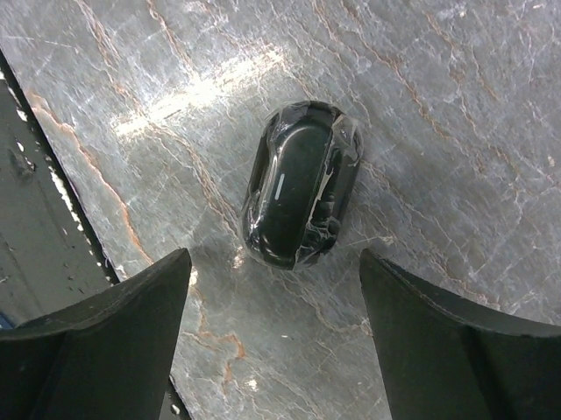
What does the glossy black oval charging case near x=307, y=164 measure across? Use centimeters. Number only. -> 3.8
Depth to the glossy black oval charging case near x=307, y=164, please. Use centimeters. Number only. -> 12.4
what length is the glossy black oval charging case near x=307, y=164
Use centimeters. Number only. -> 6.5
